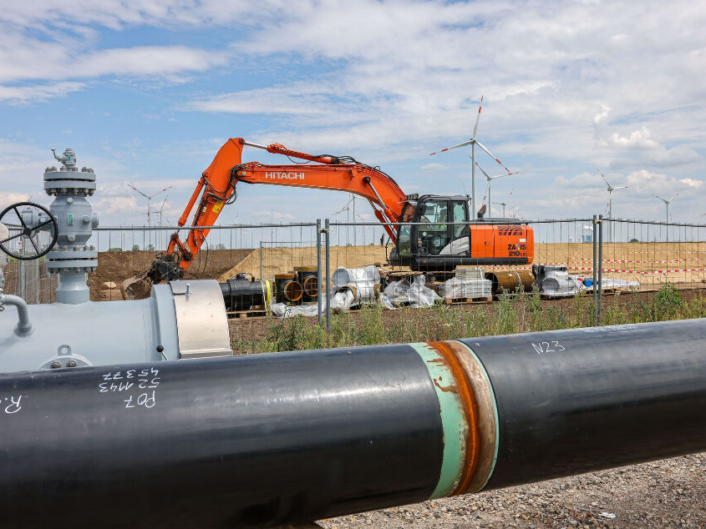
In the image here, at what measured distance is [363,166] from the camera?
13.0 m

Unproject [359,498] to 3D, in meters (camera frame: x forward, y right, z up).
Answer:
(2.09, 0.02, -0.82)

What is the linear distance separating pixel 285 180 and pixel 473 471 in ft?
35.1

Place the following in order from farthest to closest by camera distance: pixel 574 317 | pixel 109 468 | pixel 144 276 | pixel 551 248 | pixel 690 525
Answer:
pixel 551 248 > pixel 144 276 > pixel 574 317 > pixel 690 525 > pixel 109 468

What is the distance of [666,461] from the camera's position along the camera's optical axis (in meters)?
4.14

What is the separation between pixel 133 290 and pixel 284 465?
10763mm

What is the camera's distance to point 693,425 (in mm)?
2516

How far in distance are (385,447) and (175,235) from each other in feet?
34.6

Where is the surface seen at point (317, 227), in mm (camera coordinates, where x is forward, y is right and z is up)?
(7715, -451, 479)

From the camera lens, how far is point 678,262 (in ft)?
69.9

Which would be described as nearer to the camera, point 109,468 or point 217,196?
point 109,468

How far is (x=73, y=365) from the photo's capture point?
10.4 ft

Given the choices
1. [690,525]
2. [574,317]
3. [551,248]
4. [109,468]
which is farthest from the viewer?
[551,248]

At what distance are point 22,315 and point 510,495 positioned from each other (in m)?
2.98

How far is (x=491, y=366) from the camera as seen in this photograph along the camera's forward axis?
226cm

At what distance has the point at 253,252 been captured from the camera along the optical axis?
22668 mm

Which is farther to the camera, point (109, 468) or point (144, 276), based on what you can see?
point (144, 276)

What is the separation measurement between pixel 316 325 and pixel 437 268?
666cm

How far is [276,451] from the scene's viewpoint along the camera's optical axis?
1.92m

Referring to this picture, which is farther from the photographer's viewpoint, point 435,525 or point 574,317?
point 574,317

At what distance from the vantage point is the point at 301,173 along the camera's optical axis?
1257cm

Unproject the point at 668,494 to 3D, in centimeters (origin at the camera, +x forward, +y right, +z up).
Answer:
(362, 193, -141)

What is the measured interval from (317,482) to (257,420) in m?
0.30
